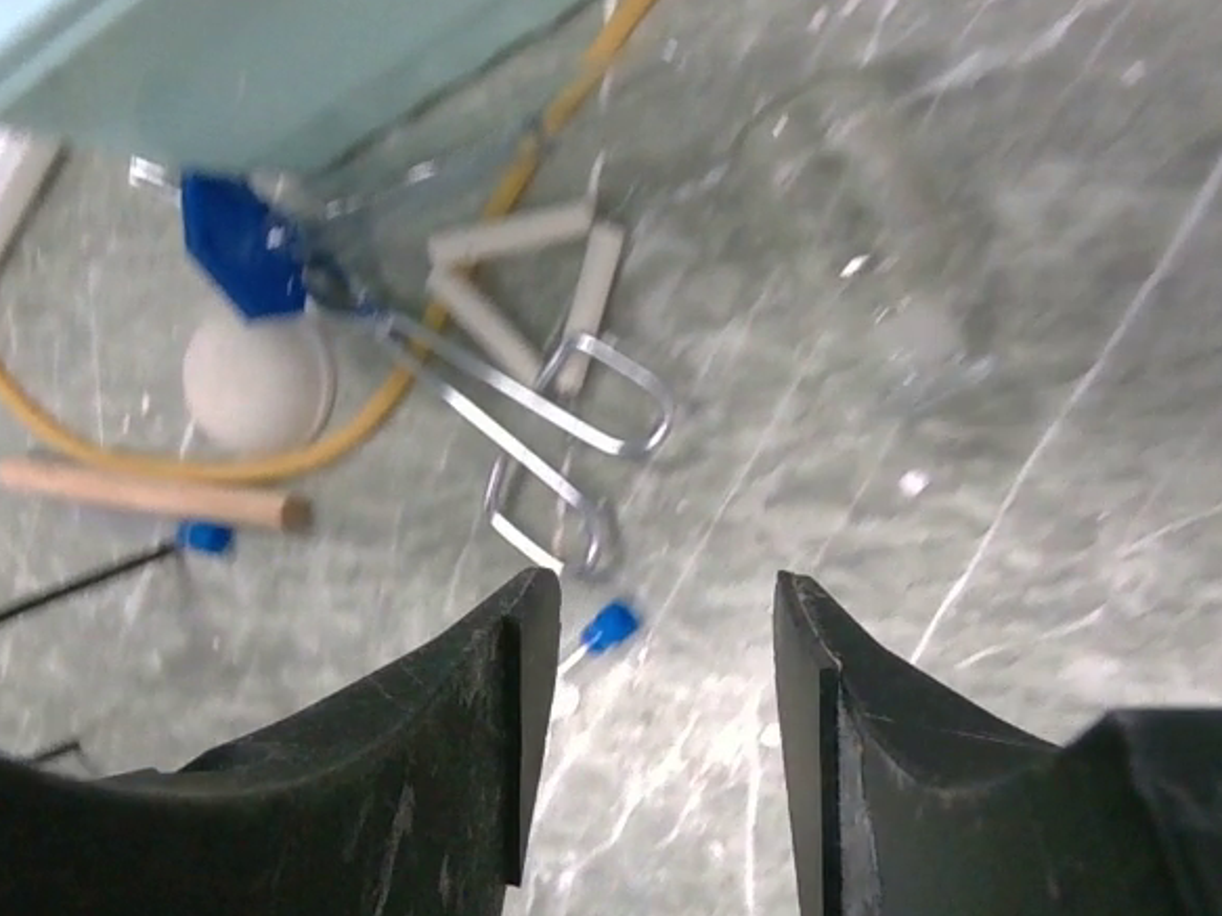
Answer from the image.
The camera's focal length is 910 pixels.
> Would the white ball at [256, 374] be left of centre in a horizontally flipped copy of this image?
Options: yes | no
no
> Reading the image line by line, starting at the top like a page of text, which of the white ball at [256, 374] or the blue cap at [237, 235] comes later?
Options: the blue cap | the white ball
the white ball
